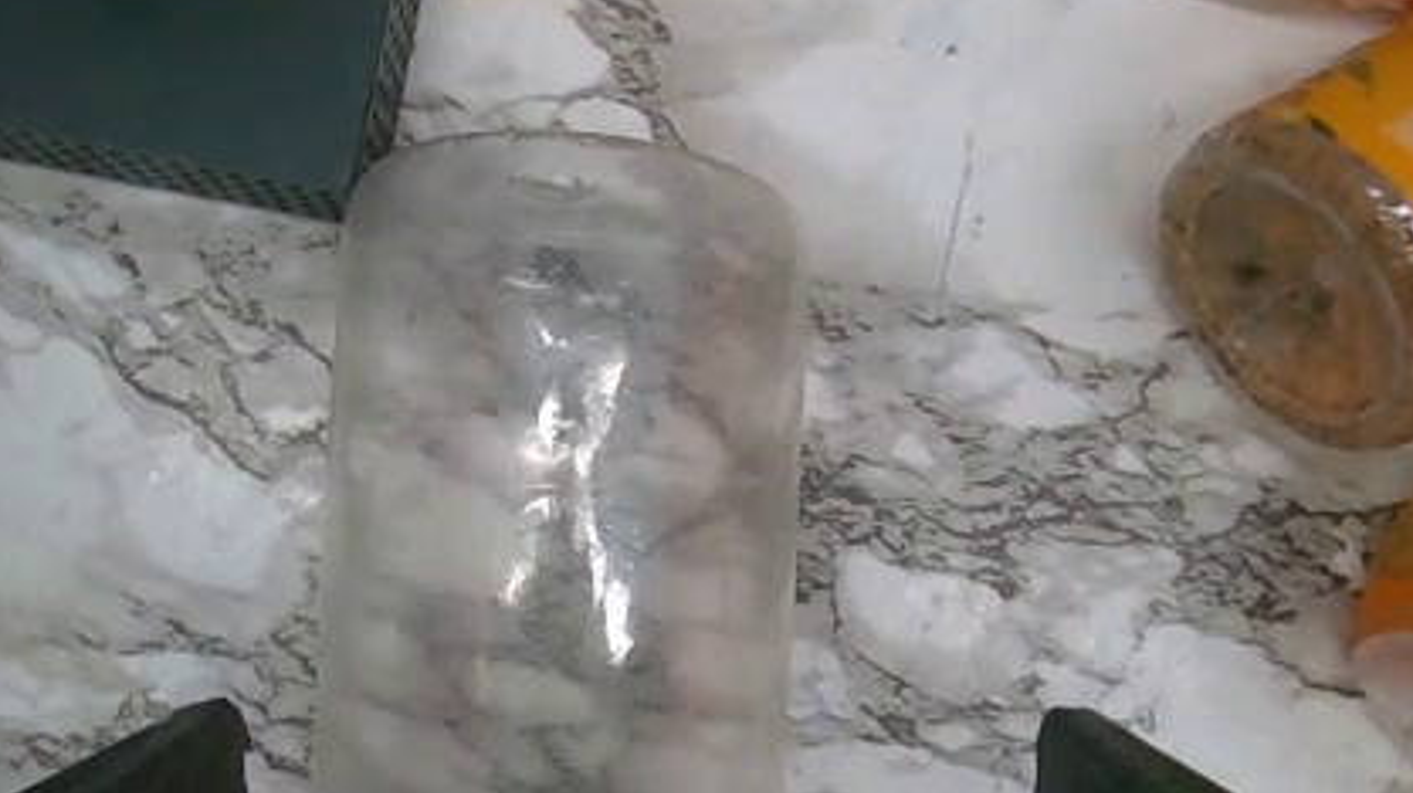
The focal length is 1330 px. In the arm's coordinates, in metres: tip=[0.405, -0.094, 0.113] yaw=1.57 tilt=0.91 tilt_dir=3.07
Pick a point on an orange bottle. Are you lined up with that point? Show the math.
Orange bottle: pixel (1401, 228)
Where the gripper would land if lowered straight down: (615, 688)
Error right in the image ≈ 0.114 m
Error up in the image ≈ 0.070 m
Image right, in the arm's axes = (cos(yaw), sin(yaw)) = (cos(1.57), sin(1.57)) = (0.001, 1.000)
Image up, in the arm's axes = (-sin(yaw), cos(yaw)) = (-1.000, 0.001)
Move = error right · image right + error up · image up = 0.114 · (0.001, 1.000) + 0.070 · (-1.000, 0.001) = (-0.070, 0.114) m
Target = tip + move = (0.405, -0.094) + (-0.070, 0.114) = (0.335, 0.020) m
Length of the move = √((-0.070)² + 0.114²) = 0.134 m
Lined up (within 0.02 m)? 0.134 ≥ 0.02, so no
